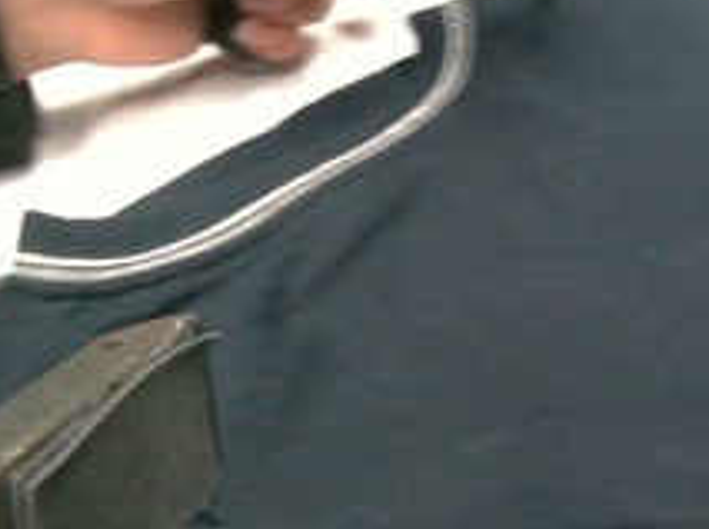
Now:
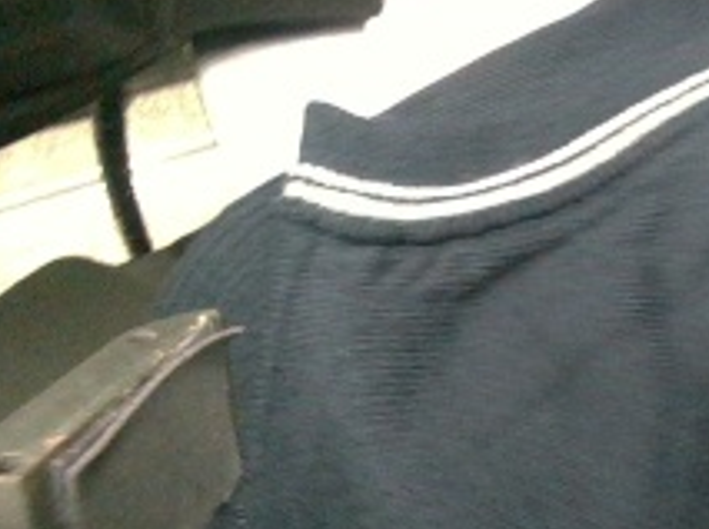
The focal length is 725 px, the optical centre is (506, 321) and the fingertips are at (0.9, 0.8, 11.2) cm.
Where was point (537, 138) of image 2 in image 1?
[202, 217]
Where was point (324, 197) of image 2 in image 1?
[33, 272]
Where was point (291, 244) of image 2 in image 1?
[4, 306]
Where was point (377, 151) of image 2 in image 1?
[77, 238]
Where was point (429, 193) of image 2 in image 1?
[116, 261]
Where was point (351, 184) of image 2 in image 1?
[54, 262]
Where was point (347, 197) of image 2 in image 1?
[51, 270]
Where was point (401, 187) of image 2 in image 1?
[94, 260]
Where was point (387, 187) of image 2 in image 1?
[83, 261]
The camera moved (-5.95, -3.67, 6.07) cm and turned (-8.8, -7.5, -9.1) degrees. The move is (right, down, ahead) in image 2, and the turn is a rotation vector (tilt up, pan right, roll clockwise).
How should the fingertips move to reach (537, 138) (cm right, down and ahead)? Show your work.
In image 1: (202, 217)
Lens distortion: small
With the camera's turn undone = (202, 217) rotated by (8.8, 7.5, 9.1) degrees = (327, 68)
Shift in x = 327 − 537 = -210 px
Pixels from centre = 327 − 506 = -179 px
Depth = (focal length × move right − pixels from centre × move ahead) / shift = (725 × (-5.95) − (-179) × 6.07) / (-210) = (-4313.75 − (-1086.53)) / (-210) = -3227.22 / (-210) = 15.4 cm
Right of the camera = (x − centre x) × depth / focal length = (537 − 506) × 15.4 / 725 = 0.7 cm
Down from the camera = (y − centre y) × depth / focal length = (138 − 321) × 15.4 / 725 = -3.9 cm
From the fingertips = (right, down, depth) − fingertips = (0.7, -3.9, 15.4) − (0.9, 0.8, 11.2) = (-0.2, -4.7, 4.2) cm
Between the fingers? no
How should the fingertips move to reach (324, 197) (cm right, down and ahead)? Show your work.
In image 1: (33, 272)
Lens distortion: small
With the camera's turn undone = (33, 272) rotated by (8.8, 7.5, 9.1) degrees = (168, 101)
Shift in x = 168 − 324 = -156 px
Pixels from centre = 168 − 506 = -338 px
Depth = (focal length × move right − pixels from centre × move ahead) / shift = (725 × (-5.95) − (-338) × 6.07) / (-156) = (-4313.75 − (-2051.66)) / (-156) = -2262.09 / (-156) = 14.5 cm
Right of the camera = (x − centre x) × depth / focal length = (324 − 506) × 14.5 / 725 = -3.6 cm
Down from the camera = (y − centre y) × depth / focal length = (197 − 321) × 14.5 / 725 = -2.5 cm
From the fingertips = (right, down, depth) − fingertips = (-3.6, -2.5, 14.5) − (0.9, 0.8, 11.2) = (-4.5, -3.3, 3.3) cm
Between the fingers? no
